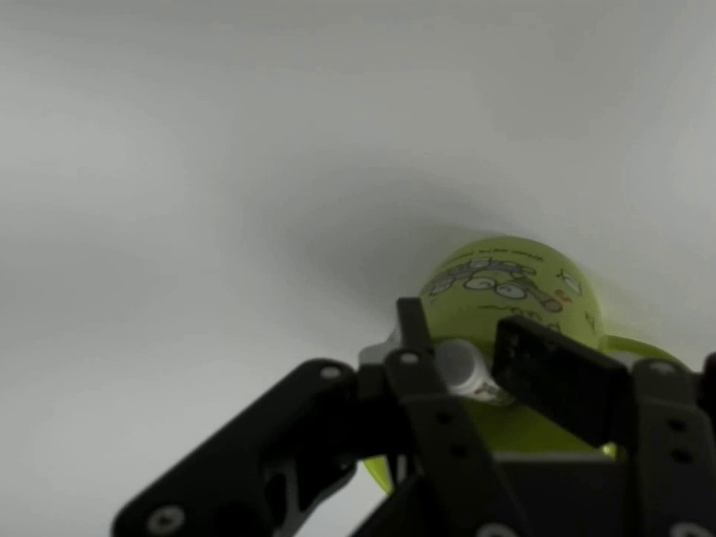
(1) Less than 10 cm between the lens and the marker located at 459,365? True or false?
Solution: False
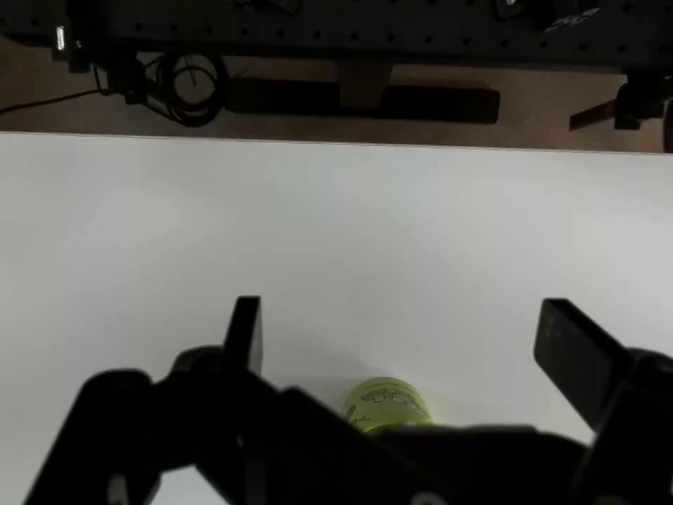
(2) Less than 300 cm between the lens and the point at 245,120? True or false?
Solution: True
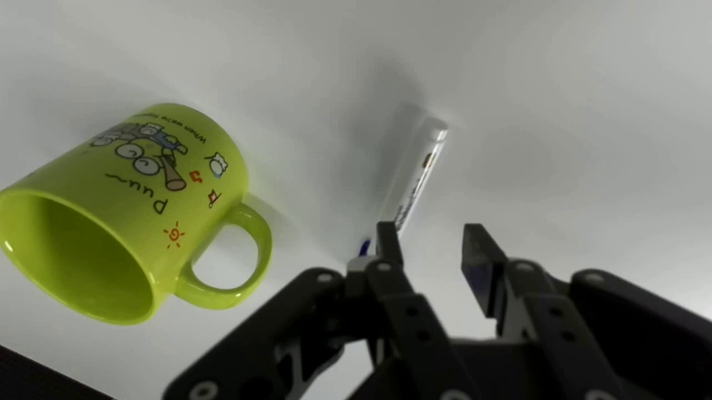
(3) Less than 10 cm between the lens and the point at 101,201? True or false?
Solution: False
